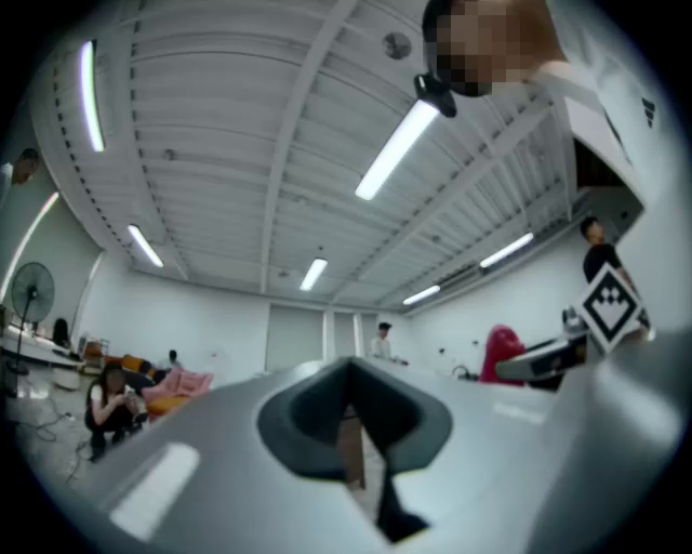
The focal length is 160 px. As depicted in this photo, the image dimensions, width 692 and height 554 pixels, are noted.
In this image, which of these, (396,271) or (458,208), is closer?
(458,208)

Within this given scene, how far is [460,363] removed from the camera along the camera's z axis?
148.38 inches

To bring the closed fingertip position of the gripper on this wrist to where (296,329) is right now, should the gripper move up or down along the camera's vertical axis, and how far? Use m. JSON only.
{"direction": "down", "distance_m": 1.288}

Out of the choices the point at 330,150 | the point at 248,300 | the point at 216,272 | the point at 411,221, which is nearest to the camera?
the point at 330,150

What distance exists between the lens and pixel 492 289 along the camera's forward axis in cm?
342.7

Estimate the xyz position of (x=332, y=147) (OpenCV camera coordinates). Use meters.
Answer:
(-0.139, -1.267, 1.332)

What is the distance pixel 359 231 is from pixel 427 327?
4.318 meters

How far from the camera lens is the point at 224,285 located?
10.996ft

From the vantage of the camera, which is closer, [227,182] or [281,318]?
[227,182]

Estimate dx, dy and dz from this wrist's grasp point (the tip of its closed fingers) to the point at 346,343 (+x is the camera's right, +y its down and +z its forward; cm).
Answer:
(-1.4, 183.0, 434.0)

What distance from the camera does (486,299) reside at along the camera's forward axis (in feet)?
11.627

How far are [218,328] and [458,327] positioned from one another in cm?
625.2

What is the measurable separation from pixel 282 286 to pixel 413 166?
3.647 m

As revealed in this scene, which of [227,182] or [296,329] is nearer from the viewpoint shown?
[227,182]

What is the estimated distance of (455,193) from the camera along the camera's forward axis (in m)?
1.565

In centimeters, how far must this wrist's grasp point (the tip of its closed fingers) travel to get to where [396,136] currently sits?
152.8

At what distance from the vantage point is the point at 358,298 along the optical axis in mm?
4894

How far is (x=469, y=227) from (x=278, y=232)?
10.410 feet

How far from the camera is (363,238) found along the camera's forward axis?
2.574 m

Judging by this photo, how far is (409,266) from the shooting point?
3.434 meters

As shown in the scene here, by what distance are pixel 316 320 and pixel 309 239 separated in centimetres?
259.2

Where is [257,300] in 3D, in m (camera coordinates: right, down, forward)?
(-2.247, 0.571, 3.796)

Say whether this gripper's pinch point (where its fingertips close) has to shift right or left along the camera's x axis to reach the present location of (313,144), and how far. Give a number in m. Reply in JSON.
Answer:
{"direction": "left", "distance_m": 0.332}

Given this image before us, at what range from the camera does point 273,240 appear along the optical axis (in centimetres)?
244.6

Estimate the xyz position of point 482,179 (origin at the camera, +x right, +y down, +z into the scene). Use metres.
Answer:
(1.782, -1.295, 1.563)

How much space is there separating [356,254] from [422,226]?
4.167ft

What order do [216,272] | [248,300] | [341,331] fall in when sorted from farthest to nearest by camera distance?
[341,331]
[248,300]
[216,272]
